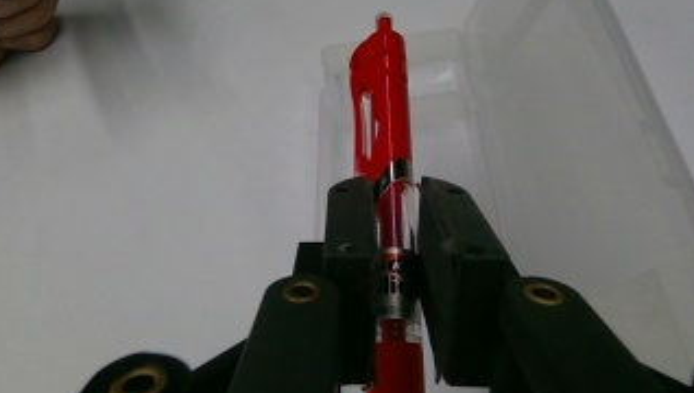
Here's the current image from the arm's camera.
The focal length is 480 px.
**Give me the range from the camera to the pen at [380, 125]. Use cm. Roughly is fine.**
10

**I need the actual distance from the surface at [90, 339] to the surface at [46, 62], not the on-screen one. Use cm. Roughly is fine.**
21

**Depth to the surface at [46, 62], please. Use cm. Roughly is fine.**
32

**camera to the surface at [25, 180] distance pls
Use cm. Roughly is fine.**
26

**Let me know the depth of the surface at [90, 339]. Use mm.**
207

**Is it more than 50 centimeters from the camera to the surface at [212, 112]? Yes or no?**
No.

